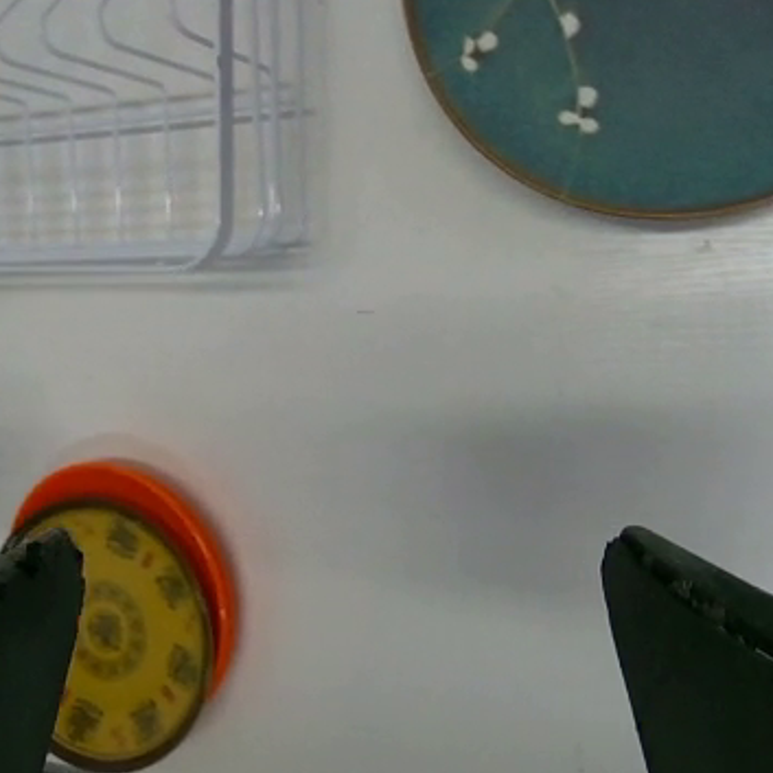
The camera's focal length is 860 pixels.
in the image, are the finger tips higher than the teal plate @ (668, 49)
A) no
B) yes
A
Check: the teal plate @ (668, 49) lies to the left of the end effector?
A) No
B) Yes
A
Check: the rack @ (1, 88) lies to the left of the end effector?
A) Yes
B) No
A
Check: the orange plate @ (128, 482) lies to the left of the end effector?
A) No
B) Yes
B
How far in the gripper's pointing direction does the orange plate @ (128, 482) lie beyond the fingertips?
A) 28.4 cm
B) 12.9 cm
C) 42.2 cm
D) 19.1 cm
D
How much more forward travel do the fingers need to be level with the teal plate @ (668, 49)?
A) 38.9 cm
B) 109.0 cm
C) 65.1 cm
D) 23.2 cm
D
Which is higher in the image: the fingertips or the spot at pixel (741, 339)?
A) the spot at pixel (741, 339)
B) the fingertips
A
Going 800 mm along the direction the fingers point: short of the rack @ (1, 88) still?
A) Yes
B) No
B
